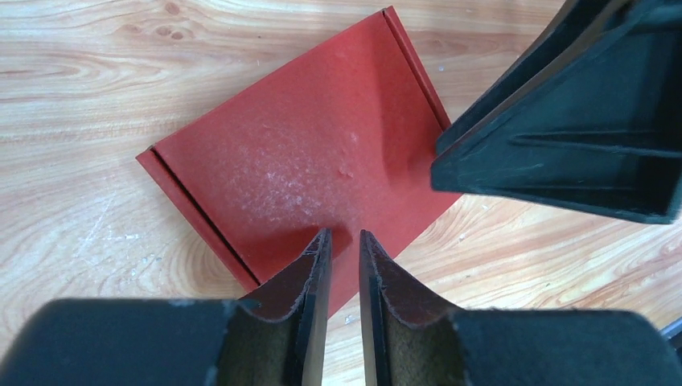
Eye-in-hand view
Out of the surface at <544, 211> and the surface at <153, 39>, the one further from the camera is the surface at <544, 211>.
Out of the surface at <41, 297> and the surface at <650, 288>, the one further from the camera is the surface at <650, 288>.
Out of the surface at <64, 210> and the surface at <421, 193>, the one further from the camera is the surface at <421, 193>.
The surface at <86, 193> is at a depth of 13.7 cm.
